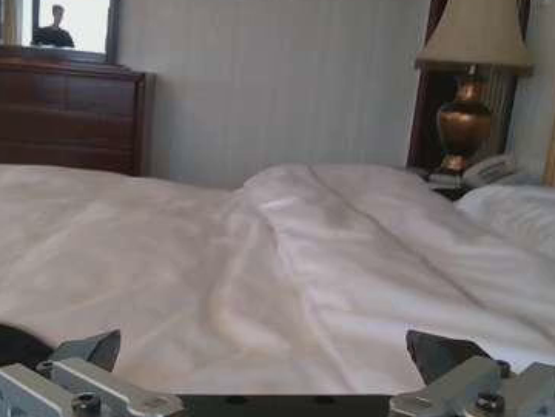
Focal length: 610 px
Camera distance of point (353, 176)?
155.7 cm
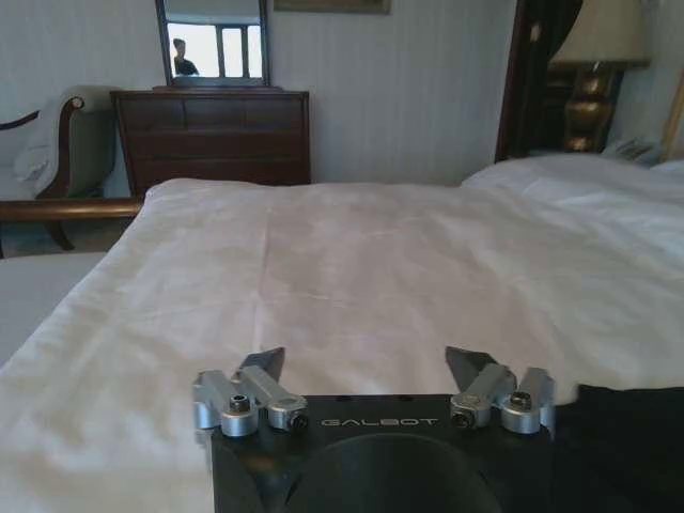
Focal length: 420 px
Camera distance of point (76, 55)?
273.4 cm
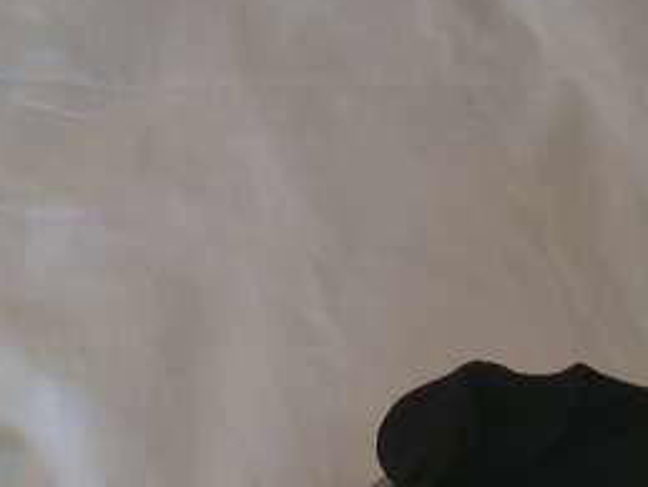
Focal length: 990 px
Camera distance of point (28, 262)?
35.4 cm
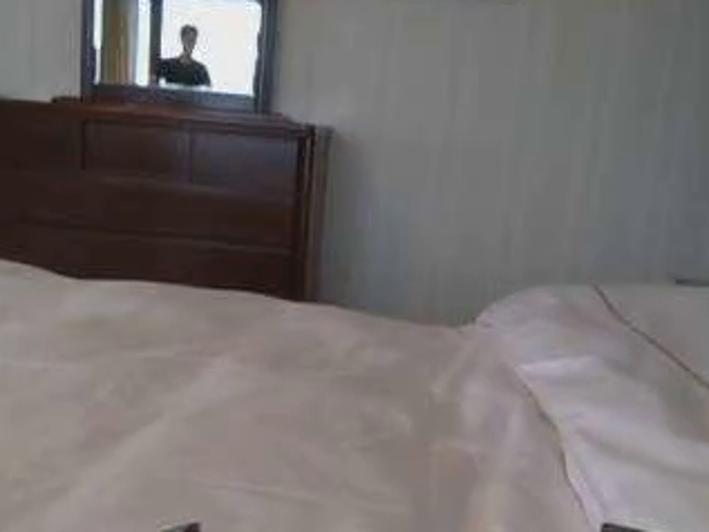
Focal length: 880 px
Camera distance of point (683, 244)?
330.7 cm
